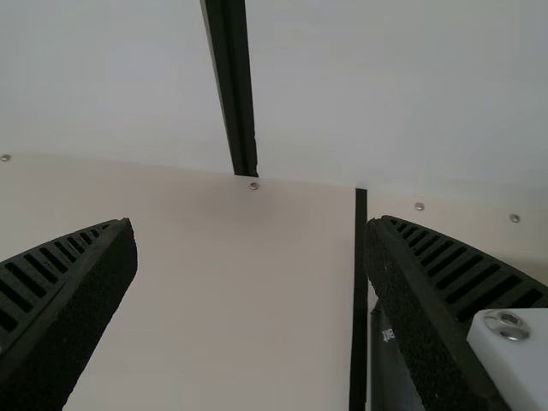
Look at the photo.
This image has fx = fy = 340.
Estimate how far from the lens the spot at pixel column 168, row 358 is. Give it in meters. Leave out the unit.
0.399
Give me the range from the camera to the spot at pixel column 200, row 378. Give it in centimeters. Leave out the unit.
38.7
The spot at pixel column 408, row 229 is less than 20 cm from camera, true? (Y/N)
Y.
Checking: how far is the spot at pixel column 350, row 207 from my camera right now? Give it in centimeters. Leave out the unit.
51.2
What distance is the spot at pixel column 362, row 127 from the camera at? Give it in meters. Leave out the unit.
0.428
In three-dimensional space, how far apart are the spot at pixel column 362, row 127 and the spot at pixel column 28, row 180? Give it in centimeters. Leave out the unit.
53.2
